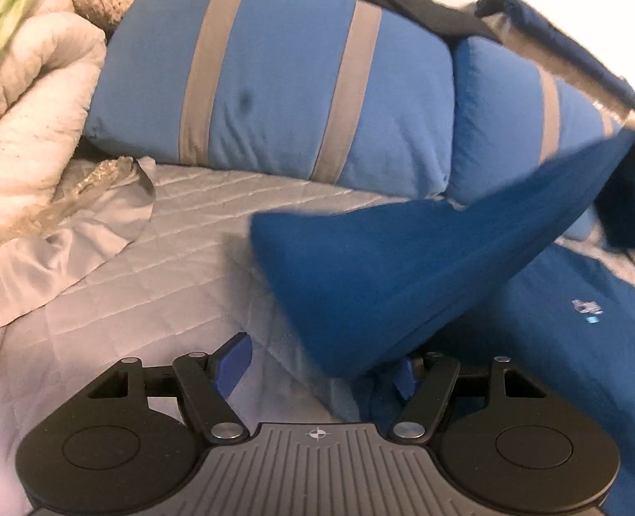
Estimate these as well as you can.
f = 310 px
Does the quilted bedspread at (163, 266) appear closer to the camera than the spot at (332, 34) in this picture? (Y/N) Y.
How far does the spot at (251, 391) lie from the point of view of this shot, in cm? About 16.2 cm.
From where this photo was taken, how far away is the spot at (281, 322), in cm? About 21.3 cm.
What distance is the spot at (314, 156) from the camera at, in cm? About 41.1 cm.
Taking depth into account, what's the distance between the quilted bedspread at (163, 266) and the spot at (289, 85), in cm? About 28.0 cm.
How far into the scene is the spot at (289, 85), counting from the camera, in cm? About 35.9 cm.
